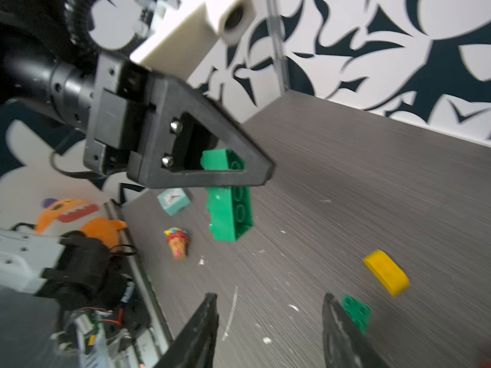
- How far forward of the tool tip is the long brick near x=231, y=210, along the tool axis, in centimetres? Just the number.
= 5.5
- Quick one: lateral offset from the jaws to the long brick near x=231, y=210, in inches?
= left: 1.2
